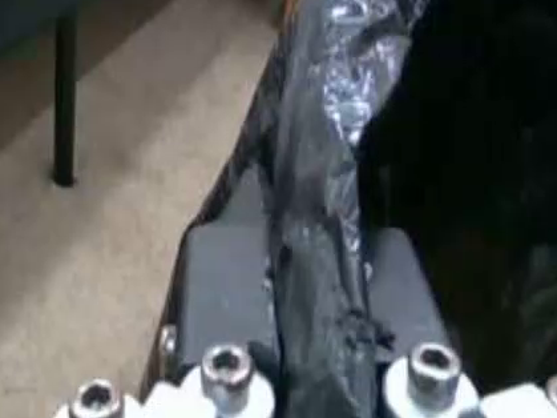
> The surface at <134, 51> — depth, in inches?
43.1 inches
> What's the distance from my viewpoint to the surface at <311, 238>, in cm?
10.4 centimeters
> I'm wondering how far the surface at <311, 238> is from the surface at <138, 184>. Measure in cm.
74.7 centimeters
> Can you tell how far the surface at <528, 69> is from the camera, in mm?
189 millimeters
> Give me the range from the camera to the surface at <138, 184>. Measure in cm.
82.7 centimeters
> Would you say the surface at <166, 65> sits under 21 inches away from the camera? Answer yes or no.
no
